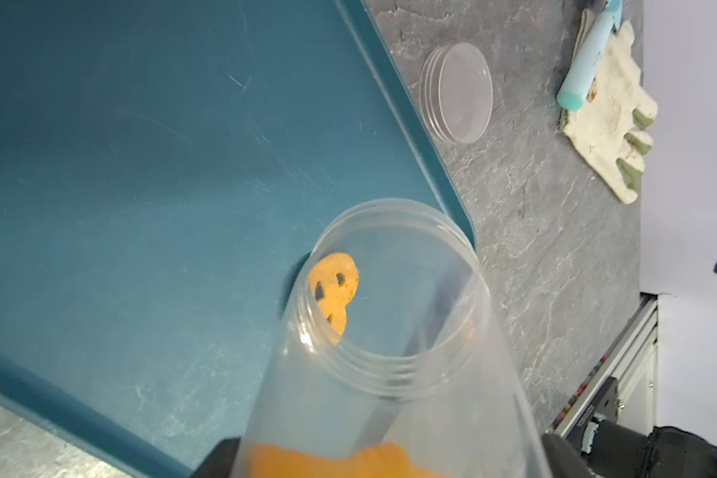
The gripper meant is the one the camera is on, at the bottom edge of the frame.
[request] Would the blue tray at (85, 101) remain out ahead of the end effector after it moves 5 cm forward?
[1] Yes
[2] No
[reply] [1] Yes
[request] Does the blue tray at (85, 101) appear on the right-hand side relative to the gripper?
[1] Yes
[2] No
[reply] [2] No
